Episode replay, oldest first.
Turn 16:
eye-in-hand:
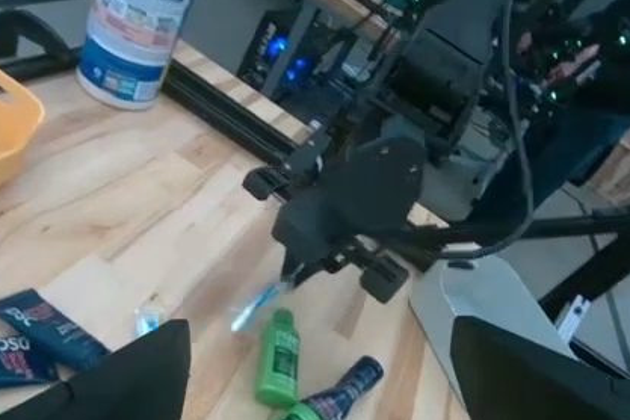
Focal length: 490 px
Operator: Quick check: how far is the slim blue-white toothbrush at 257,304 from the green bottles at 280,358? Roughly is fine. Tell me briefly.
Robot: 8cm
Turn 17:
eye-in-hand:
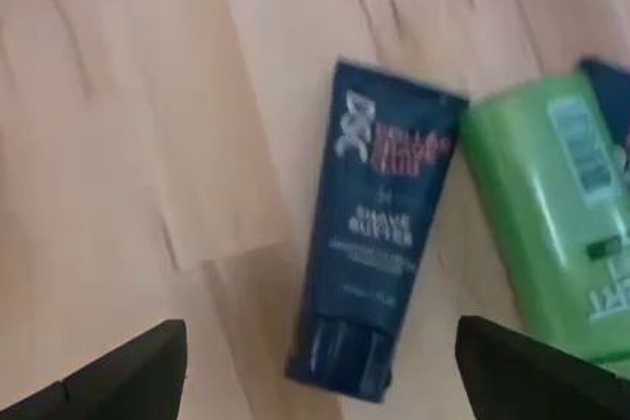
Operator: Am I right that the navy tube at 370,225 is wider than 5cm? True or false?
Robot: false
